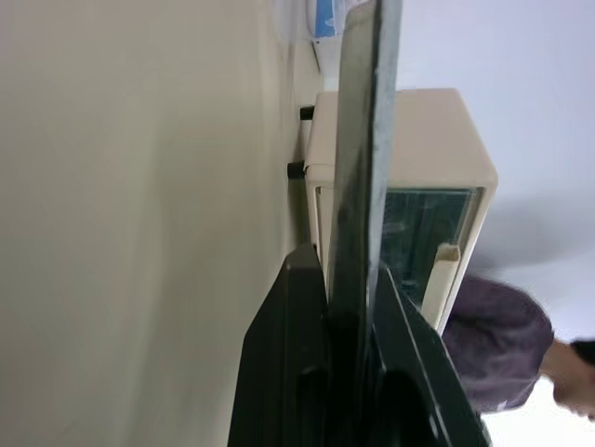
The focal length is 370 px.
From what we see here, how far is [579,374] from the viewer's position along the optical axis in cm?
85.5

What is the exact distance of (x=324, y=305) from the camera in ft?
0.22

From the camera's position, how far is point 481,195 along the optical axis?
29.3 cm

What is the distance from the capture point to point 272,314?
0.07m

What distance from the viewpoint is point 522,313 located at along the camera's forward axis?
34.14 inches

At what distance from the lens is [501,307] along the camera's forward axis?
87.1cm

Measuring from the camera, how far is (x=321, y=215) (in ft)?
0.99

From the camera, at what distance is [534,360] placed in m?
0.88
